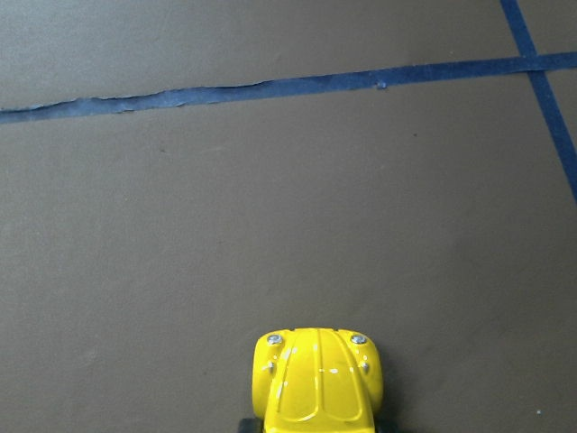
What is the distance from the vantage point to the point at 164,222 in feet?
0.605

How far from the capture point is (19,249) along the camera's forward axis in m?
0.177

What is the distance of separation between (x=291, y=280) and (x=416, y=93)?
0.376 feet

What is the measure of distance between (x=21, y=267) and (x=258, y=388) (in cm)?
11.3

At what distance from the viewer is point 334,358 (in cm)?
14.1

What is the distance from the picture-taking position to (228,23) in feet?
0.715

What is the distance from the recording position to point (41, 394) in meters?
0.161

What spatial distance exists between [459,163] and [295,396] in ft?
0.439

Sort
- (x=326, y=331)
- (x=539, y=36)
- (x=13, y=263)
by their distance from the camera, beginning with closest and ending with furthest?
(x=326, y=331)
(x=13, y=263)
(x=539, y=36)

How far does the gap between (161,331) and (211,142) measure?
0.285 ft

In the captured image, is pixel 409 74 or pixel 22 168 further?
pixel 409 74

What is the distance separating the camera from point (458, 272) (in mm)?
185

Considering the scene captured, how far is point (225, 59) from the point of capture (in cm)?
21.1

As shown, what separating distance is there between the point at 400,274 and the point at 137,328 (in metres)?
0.113

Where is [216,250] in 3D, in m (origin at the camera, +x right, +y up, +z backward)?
(-0.031, -0.014, -0.182)

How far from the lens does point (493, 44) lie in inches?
8.81

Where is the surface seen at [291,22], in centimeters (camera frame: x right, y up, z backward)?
(0.1, 10.4, -22.1)

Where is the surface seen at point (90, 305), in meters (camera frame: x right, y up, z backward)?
(-0.081, -0.035, -0.172)

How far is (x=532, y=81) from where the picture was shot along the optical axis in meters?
0.218

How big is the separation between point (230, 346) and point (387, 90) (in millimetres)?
143

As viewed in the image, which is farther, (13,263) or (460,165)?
(460,165)

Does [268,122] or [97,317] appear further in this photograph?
[268,122]

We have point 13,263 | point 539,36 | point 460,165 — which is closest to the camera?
point 13,263
